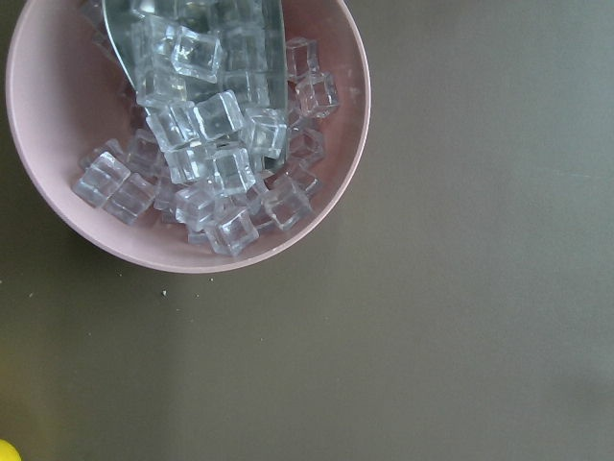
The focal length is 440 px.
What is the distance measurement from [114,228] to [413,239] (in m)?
0.222

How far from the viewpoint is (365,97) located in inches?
10.16

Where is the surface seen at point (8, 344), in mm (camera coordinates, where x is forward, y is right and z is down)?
(332, -226, 87)

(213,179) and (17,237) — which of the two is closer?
(213,179)

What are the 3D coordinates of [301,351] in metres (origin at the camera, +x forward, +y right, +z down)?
(0.354, -0.005, 0.097)

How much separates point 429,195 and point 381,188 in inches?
1.57

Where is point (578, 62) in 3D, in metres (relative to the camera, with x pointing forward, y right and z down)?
(0.364, 0.222, -0.137)

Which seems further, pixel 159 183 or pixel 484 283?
pixel 484 283

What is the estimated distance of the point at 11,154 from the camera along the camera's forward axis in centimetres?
32.7

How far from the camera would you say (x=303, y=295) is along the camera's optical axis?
1.154 ft

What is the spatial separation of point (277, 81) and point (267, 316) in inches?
7.08

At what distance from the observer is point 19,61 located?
0.239 m

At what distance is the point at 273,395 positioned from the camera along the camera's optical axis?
0.353 meters

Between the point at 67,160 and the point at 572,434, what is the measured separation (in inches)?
17.55

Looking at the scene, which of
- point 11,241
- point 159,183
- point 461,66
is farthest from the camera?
point 461,66

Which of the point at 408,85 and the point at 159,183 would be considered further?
the point at 408,85

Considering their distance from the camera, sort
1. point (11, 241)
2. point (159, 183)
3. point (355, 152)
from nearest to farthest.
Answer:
1. point (355, 152)
2. point (159, 183)
3. point (11, 241)

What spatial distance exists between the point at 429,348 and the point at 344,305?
7.9cm

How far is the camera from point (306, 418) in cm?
35.6

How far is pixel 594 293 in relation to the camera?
37.4 centimetres

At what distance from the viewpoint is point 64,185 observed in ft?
0.854

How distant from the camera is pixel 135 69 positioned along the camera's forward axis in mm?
253

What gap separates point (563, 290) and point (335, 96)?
0.253 metres
